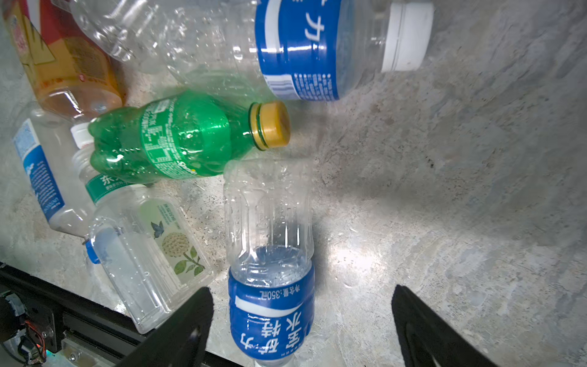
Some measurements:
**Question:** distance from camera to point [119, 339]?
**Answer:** 271 mm

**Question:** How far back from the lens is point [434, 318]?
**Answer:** 73 mm

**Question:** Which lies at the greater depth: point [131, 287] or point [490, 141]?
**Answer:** point [131, 287]

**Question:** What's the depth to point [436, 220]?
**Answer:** 150 mm

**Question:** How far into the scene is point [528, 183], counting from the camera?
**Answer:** 132 mm

